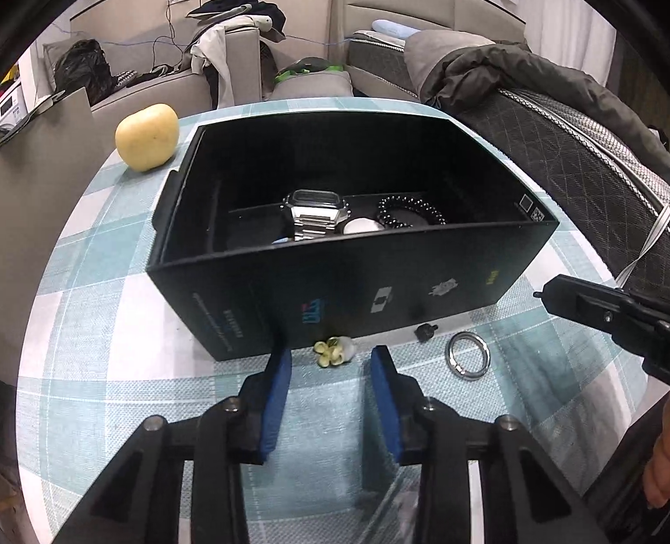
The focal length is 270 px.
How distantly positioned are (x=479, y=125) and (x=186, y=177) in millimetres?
833

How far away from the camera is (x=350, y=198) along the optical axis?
0.670ft

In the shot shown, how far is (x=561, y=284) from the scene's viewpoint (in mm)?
95

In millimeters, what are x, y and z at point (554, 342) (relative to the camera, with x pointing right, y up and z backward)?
(155, -46, -139)

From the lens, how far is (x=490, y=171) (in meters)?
0.140

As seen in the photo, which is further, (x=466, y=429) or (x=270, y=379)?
(x=270, y=379)

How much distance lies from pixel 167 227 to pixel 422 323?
5.17 inches

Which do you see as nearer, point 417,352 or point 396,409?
point 396,409

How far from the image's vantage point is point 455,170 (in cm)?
17.2

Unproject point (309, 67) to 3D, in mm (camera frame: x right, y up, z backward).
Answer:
(-135, 1186, -1226)

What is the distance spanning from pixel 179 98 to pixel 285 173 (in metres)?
1.197

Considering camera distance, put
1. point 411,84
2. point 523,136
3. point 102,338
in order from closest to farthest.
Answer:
point 102,338 → point 523,136 → point 411,84

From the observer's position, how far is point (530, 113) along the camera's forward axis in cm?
44.8

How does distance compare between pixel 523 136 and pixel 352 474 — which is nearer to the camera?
pixel 352 474

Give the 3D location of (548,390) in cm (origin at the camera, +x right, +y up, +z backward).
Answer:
(13.5, -7.1, -11.7)

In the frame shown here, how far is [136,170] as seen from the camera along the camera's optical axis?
223 mm

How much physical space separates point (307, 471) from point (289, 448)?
0.044ft

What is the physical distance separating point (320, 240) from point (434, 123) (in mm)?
154

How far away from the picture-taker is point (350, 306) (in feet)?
0.351

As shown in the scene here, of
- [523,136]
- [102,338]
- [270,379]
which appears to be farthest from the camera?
[523,136]

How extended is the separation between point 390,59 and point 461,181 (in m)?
1.197

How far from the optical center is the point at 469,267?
10.8cm

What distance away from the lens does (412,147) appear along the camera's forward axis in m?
0.180
